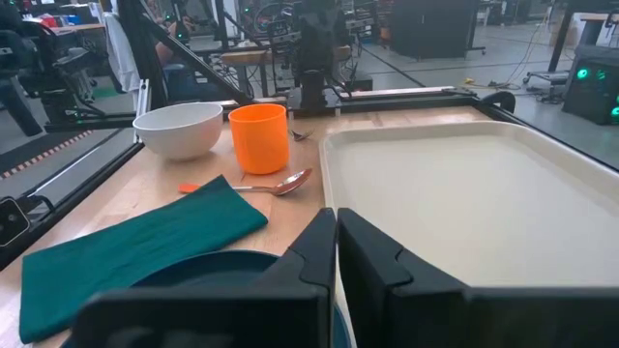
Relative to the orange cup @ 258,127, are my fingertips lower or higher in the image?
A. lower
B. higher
A

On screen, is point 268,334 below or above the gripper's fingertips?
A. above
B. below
B

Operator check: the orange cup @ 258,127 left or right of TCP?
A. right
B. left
B

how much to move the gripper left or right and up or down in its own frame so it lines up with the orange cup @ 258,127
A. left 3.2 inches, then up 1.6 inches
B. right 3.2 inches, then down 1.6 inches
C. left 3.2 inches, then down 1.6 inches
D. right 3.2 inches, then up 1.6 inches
C

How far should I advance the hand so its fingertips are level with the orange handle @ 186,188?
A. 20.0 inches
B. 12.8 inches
B

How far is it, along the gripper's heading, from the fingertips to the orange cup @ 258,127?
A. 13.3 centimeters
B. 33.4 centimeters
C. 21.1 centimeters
B

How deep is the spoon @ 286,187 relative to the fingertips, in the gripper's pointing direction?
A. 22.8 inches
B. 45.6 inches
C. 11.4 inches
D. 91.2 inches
C

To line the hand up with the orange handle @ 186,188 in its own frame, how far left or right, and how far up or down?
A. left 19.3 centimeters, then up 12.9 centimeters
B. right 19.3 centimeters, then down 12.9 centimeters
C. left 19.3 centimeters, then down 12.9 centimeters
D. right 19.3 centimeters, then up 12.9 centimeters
C

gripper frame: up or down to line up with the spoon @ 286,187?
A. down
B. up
A

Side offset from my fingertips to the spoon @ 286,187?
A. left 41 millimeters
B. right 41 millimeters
A

